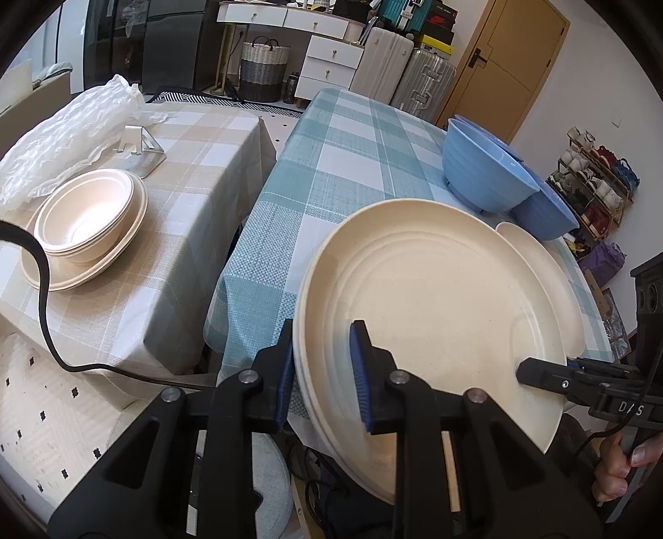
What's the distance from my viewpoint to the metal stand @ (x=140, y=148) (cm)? 32.7 cm
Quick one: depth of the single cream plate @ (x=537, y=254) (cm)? 33.0 cm
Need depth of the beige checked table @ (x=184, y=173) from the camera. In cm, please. 39.4 cm
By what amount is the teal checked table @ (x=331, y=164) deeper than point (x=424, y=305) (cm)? 16.8 cm
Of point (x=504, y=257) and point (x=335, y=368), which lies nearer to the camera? point (x=335, y=368)
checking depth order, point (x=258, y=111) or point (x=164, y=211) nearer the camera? point (x=164, y=211)
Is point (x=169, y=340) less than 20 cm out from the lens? no
